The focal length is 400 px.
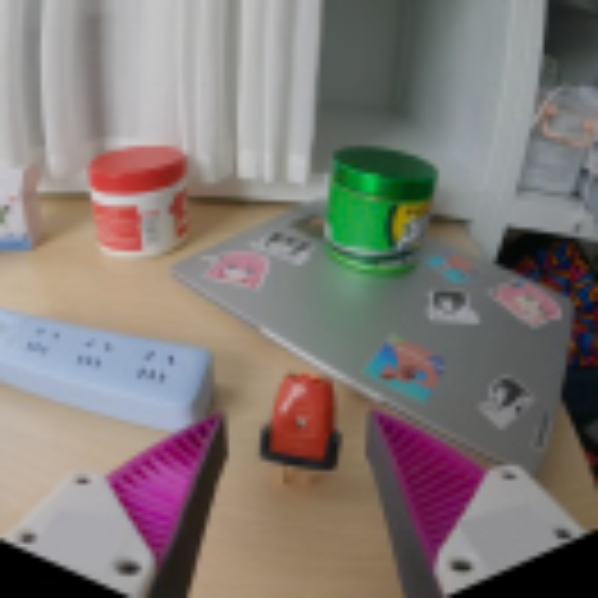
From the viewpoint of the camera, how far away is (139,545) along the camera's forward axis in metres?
0.071

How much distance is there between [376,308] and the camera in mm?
296

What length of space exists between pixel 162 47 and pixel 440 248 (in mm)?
355

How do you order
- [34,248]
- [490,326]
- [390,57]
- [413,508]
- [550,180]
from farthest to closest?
[390,57], [550,180], [34,248], [490,326], [413,508]

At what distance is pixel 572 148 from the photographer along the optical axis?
43.7 cm

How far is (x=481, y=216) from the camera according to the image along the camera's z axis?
0.469 m

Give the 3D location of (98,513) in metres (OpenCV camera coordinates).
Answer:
(-0.049, 0.055, 0.079)

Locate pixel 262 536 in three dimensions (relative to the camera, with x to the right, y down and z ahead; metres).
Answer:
(-0.017, 0.116, 0.168)

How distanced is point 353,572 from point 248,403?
0.395 ft

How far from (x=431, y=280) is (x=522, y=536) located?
0.916 feet

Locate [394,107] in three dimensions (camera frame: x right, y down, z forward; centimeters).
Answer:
(25.9, -50.3, 95.3)

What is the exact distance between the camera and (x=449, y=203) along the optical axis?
46.3cm

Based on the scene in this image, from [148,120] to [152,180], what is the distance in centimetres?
12.7

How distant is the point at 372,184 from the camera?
293 millimetres

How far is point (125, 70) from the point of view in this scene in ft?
1.196

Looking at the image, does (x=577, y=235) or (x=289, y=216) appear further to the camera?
(x=577, y=235)

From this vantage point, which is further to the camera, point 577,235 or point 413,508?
point 577,235

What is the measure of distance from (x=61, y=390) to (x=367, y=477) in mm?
182

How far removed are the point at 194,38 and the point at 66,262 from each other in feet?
0.821

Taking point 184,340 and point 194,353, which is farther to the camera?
point 184,340

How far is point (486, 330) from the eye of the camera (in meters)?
0.280

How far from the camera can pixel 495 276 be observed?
1.124 feet

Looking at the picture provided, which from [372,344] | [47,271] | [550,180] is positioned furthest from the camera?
[550,180]
